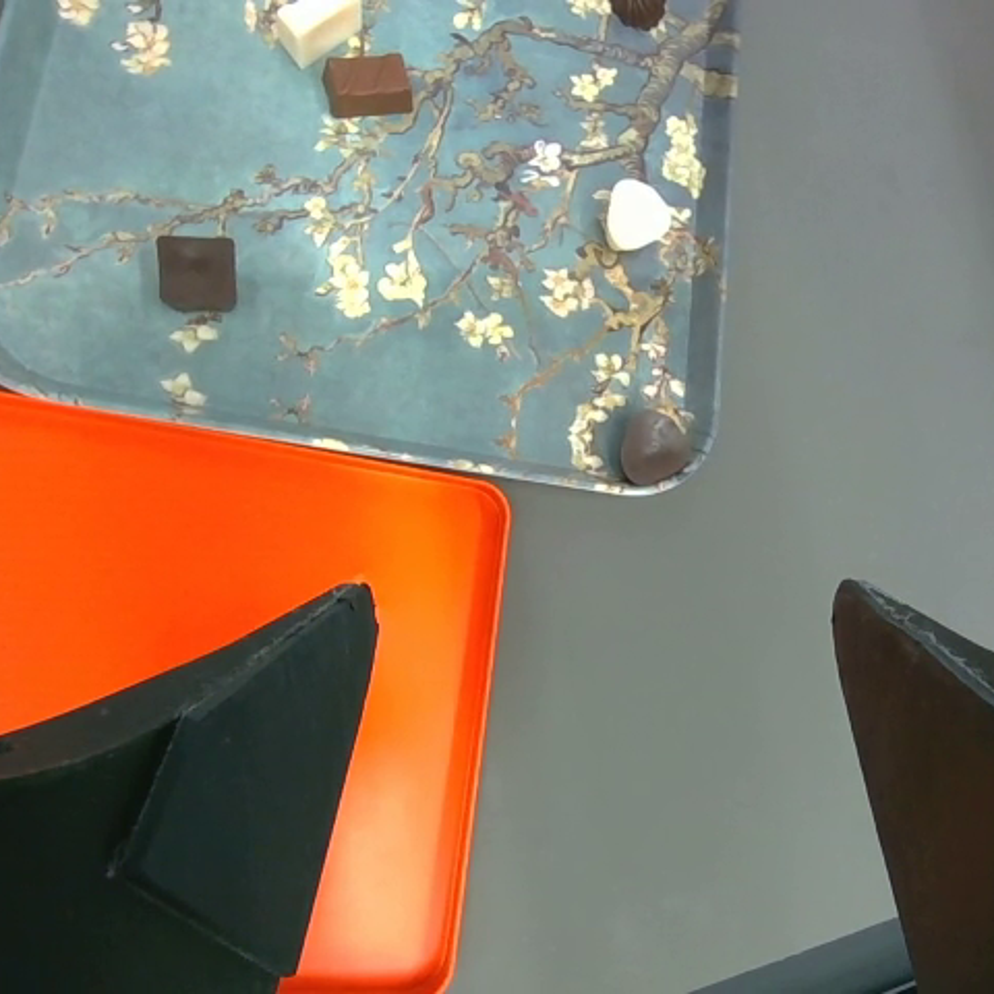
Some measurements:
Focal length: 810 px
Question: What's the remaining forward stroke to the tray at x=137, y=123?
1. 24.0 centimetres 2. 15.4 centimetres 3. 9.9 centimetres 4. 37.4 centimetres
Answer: 1

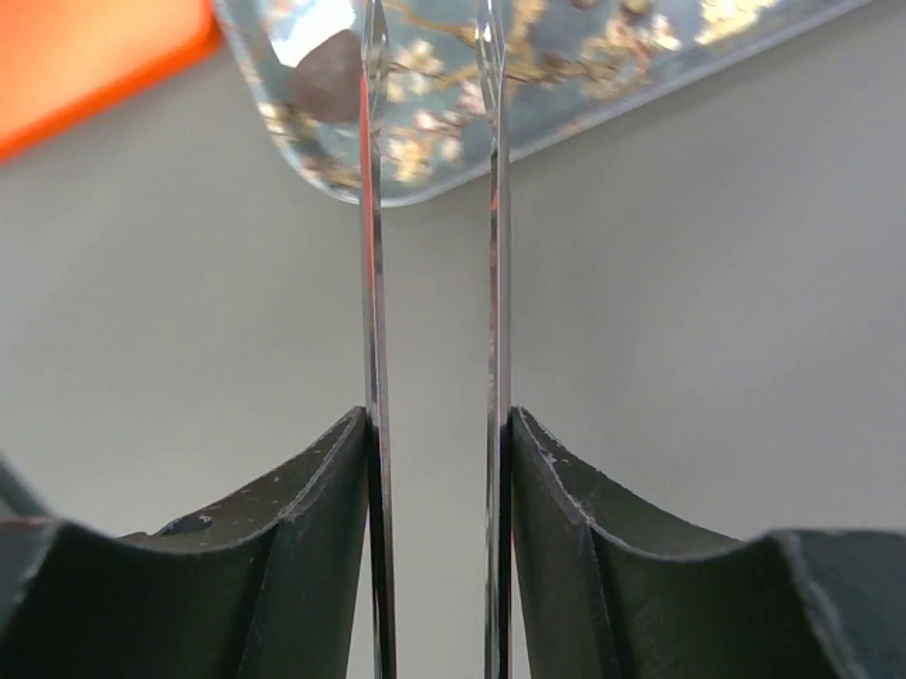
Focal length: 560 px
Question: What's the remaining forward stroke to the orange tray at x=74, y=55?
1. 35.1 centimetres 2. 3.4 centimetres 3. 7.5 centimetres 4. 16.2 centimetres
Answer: 4

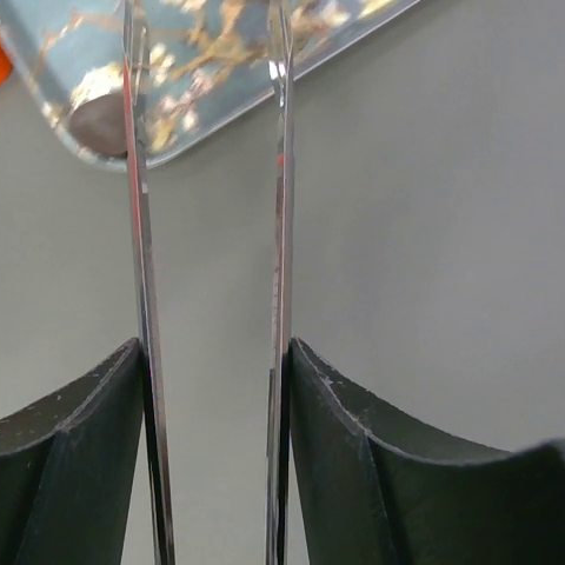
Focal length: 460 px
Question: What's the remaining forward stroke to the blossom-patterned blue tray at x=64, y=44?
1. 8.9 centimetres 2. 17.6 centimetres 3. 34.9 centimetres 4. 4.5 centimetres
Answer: 2

